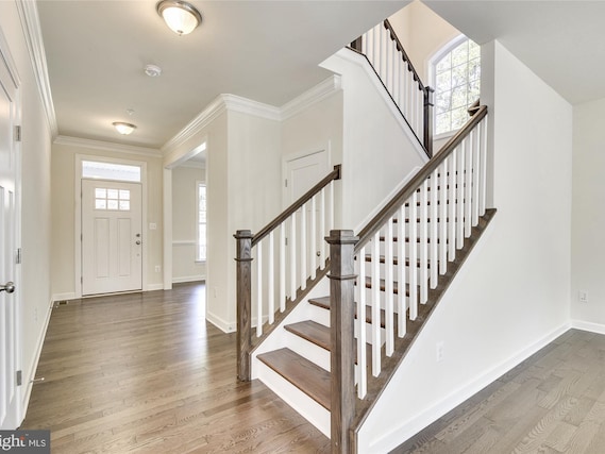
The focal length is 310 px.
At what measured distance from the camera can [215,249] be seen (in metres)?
3.86

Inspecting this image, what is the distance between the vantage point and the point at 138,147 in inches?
221

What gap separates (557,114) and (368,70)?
2063mm

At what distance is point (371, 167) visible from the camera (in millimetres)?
3180

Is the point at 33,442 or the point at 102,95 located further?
the point at 102,95

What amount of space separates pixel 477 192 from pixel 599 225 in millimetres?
2160

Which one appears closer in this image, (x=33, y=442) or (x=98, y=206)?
(x=33, y=442)

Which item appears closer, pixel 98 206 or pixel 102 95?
pixel 102 95

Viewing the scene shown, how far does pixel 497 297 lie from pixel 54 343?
4107 millimetres

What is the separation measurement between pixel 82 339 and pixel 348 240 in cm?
329

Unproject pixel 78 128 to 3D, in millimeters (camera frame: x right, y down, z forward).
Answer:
(-3220, -1427, 4637)

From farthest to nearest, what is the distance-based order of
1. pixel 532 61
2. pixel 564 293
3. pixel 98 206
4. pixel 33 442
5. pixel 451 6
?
pixel 98 206, pixel 564 293, pixel 532 61, pixel 451 6, pixel 33 442

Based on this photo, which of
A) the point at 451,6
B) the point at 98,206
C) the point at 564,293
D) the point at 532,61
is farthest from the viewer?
the point at 98,206

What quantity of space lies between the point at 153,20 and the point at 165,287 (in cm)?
471

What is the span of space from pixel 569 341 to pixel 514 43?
287 centimetres

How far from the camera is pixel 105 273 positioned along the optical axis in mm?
5428

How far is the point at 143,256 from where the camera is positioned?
5.74 m

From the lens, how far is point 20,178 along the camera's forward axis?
6.95 ft

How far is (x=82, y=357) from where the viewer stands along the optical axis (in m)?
2.87

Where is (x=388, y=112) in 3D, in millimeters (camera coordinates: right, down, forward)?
(940, -1247, 3327)

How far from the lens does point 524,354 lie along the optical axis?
2630mm

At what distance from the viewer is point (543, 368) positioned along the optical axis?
2464 mm

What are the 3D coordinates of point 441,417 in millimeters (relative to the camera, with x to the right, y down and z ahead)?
(866, 1178, 1886)
